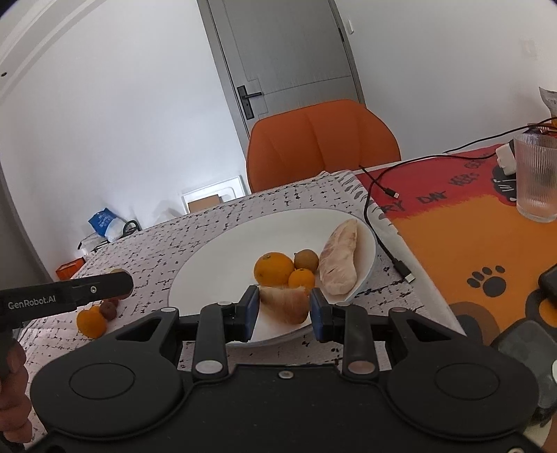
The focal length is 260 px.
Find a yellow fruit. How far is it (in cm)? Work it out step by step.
Location: (273, 269)
Endpoints: (254, 267), (293, 271)
Size in pixels = sqrt((293 - 254)**2 + (271 - 267)**2) = 39 px
Physical size ~ 3.7 cm
Distance from the camera = focal length * physical size / size in pixels = 260 * 3.7 / 39 = 24.7 cm
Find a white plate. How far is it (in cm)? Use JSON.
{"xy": [217, 273], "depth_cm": 29.1}
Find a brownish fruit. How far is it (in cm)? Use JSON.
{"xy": [107, 310], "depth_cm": 27.6}
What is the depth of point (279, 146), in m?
0.77
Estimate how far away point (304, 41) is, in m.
1.39
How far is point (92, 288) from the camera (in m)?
0.13
